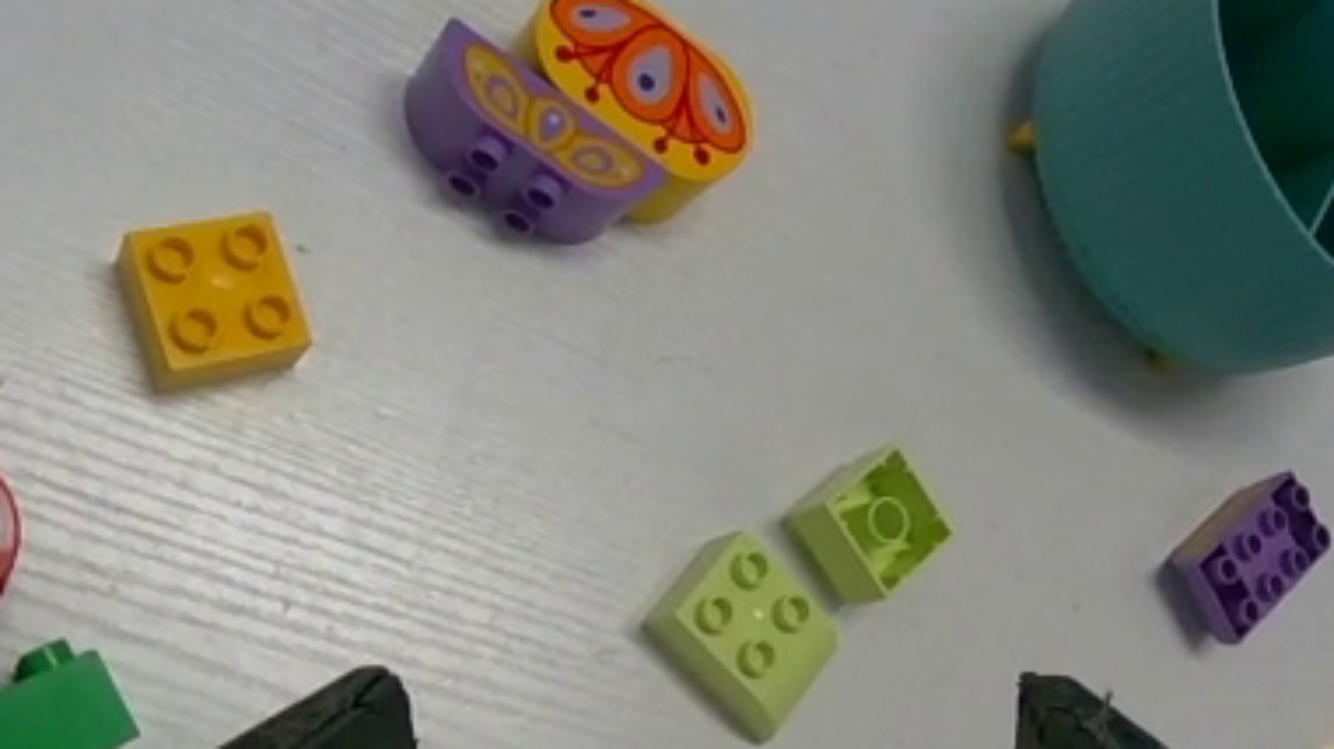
<question>Would the orange brick at (215, 295) have to move rightward in the picture to reach its centre?
A) no
B) yes</question>
<answer>B</answer>
<question>To hide the orange brick at (215, 295), which half of the photo should you cover, the right or left?
A) left
B) right</question>
<answer>A</answer>
